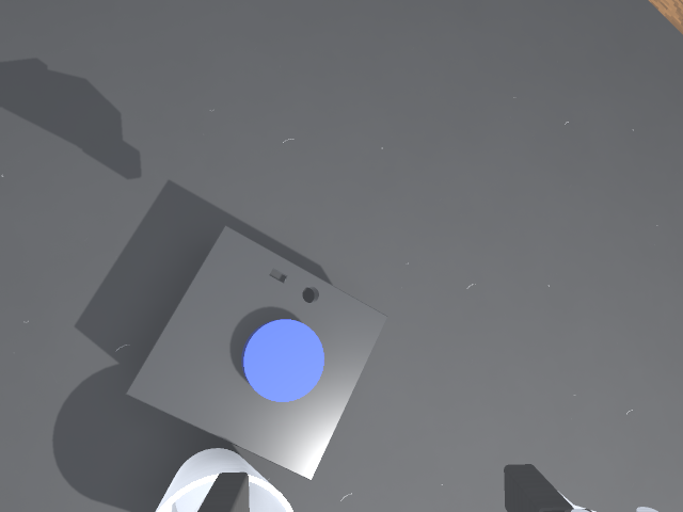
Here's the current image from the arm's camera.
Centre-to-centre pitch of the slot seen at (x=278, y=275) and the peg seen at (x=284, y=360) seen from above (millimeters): 52
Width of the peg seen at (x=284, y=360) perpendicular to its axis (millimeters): 48
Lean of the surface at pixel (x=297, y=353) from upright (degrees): 90
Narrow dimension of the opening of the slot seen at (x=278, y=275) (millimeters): 5
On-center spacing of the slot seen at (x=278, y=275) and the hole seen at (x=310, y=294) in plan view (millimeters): 24
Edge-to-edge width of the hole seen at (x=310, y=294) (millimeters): 11
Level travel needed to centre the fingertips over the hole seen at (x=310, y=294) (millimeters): 69
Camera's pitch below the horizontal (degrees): 72
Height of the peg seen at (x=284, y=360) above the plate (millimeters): 14
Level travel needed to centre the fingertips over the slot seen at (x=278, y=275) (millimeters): 78
